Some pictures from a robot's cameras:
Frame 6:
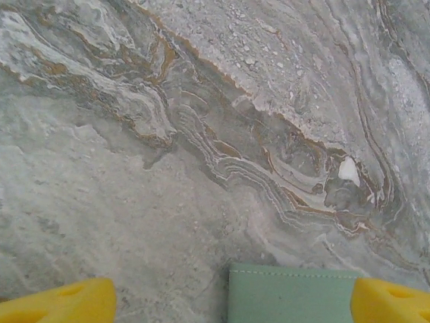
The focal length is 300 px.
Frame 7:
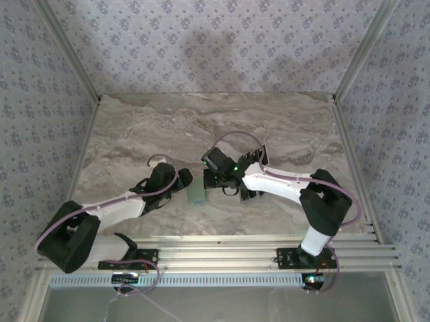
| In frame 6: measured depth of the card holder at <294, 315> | 14.3 cm |
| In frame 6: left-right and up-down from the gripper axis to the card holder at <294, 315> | right 3.0 cm; down 4.8 cm |
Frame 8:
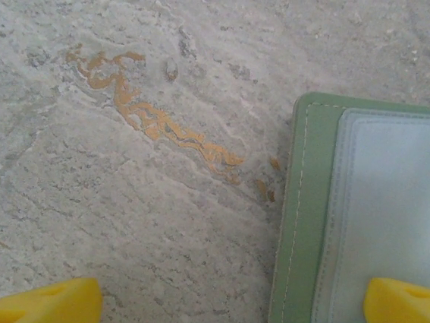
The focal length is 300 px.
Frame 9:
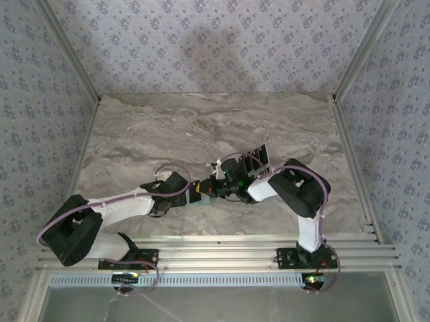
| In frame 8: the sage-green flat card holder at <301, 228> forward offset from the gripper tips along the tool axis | 0.7 cm |
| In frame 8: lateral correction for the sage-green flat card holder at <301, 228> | right |
